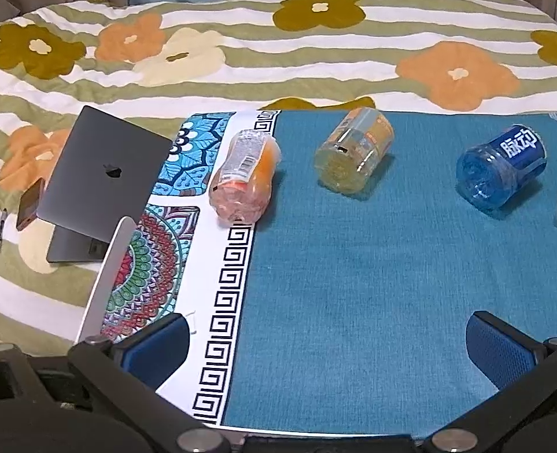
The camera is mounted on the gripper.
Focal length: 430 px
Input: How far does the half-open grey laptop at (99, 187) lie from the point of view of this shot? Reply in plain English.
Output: It's 69.6 centimeters away.
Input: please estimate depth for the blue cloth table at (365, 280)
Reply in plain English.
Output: Approximately 37.4 centimeters.
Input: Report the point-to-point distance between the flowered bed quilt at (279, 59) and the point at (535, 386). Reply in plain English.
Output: It comes to 101.8 centimeters.
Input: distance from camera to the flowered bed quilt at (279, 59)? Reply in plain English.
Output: That's 99.0 centimeters.
